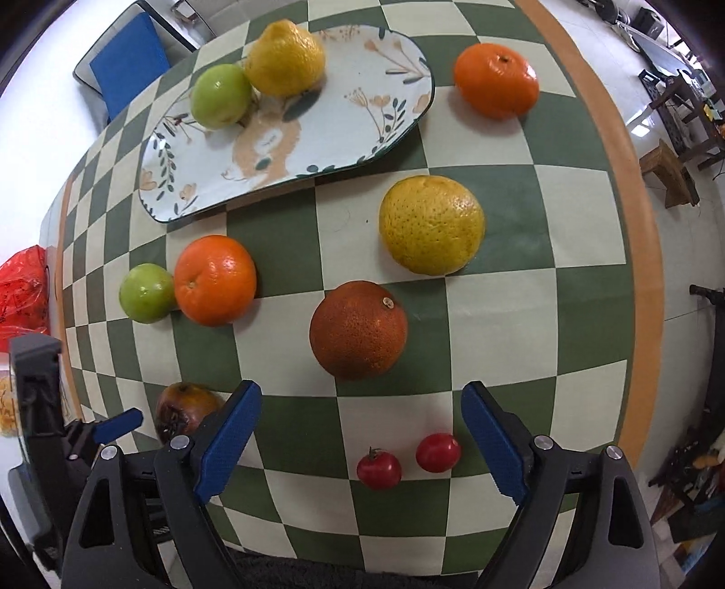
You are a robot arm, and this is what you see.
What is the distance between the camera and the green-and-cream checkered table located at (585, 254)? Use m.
0.146
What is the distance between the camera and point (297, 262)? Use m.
0.188
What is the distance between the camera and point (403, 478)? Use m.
0.182
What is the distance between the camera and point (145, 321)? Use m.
0.187
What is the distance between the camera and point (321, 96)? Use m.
0.169
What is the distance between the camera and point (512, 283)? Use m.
0.160
